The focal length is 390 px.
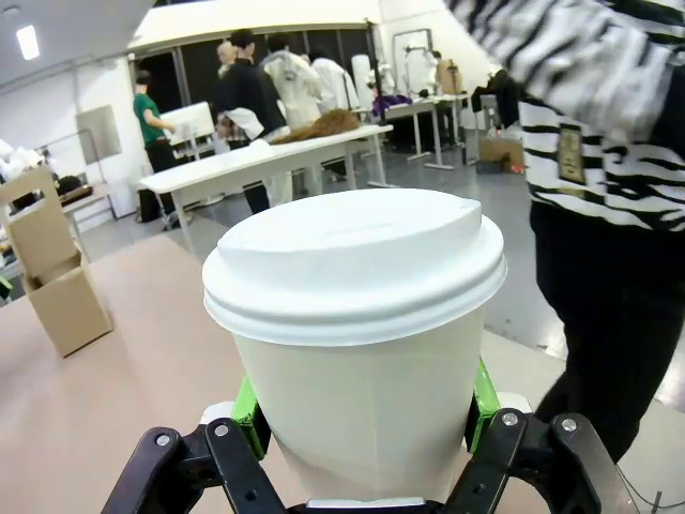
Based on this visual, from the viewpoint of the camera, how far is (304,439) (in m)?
0.099

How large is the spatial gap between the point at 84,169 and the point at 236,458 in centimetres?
635.5

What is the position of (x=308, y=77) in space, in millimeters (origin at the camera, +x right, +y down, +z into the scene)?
(-284, -1564, 2990)

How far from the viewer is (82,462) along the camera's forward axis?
9.32 inches

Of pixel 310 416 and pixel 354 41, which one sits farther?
pixel 354 41

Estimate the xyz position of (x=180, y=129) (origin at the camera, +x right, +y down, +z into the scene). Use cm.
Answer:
(-190.4, -159.8, 411.5)

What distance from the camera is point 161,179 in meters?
1.559

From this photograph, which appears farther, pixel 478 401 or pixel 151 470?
pixel 478 401

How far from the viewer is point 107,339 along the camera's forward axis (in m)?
0.407

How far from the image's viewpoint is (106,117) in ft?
16.246

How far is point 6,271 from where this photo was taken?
1381 millimetres

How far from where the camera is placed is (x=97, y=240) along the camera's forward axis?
4.200m

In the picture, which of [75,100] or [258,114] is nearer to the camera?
[258,114]

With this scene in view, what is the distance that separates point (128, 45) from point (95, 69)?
0.647 m

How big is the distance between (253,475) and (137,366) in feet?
1.086

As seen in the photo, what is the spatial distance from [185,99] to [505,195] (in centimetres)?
521.1

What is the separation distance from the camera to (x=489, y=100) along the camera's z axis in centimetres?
377.3

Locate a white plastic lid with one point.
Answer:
[359, 262]
